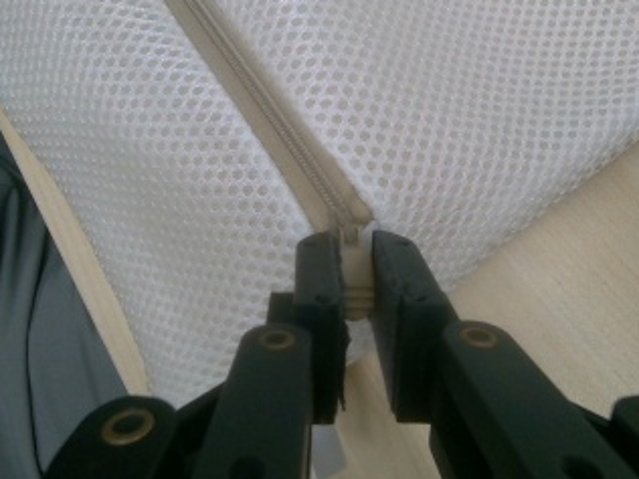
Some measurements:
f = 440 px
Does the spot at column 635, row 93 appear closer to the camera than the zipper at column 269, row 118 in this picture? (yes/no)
No
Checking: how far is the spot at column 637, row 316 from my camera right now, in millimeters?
Around 140 millimeters
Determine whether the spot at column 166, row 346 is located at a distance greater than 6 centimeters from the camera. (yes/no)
Yes
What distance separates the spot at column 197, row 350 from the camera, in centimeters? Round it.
Around 12 centimeters
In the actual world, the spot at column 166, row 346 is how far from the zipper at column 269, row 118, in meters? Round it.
Around 0.07 meters
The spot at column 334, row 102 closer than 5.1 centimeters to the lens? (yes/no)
No
